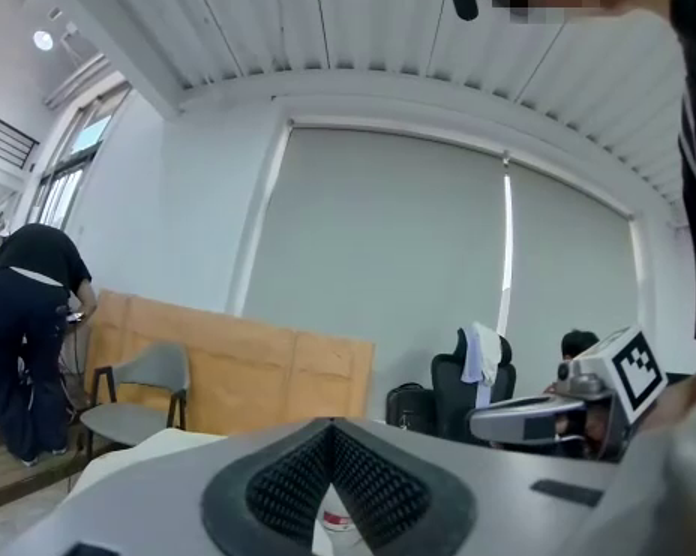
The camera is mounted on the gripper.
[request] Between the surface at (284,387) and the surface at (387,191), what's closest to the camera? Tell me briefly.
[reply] the surface at (284,387)
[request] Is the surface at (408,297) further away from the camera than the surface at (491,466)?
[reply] yes
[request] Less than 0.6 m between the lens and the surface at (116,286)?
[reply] no
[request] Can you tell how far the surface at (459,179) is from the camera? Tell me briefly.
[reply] Approximately 1.57 m.
